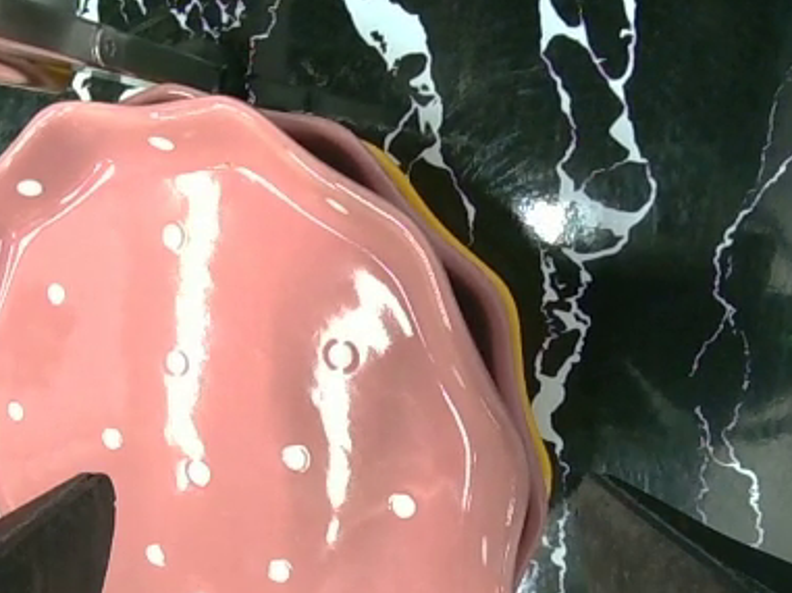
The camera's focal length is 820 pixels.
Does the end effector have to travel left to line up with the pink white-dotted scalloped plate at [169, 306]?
yes
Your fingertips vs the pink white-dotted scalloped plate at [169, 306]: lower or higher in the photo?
lower
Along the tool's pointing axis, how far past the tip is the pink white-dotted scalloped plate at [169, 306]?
about 3.0 inches
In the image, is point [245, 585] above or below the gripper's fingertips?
below
